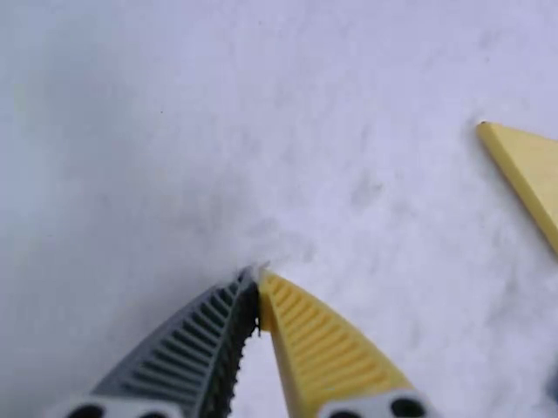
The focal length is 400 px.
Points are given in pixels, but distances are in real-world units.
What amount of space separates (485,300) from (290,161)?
3.47 inches

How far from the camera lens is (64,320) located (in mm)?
146

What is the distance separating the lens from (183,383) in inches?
3.26

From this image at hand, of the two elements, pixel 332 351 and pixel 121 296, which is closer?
pixel 332 351

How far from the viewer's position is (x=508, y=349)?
144mm

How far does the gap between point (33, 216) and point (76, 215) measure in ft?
0.053

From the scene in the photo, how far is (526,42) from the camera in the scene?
0.159 meters

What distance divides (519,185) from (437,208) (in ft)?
0.097

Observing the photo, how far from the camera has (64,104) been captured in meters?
0.157

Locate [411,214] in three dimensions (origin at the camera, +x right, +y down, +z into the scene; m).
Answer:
(0.053, 0.004, 0.150)

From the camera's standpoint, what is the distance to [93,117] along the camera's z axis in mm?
156

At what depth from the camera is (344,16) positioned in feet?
0.528

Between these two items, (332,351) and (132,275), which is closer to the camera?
(332,351)

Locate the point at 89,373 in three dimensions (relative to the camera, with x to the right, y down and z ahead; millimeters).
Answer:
(-65, 61, 143)

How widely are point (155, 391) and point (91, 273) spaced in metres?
0.082

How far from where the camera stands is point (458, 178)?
0.152 m

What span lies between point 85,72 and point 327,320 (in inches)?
5.21

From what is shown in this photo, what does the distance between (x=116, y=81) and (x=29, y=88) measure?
0.035 meters

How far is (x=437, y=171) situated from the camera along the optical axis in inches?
5.99

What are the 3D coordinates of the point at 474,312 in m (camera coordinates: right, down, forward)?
(0.075, 0.040, 0.146)

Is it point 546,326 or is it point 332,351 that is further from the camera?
point 546,326
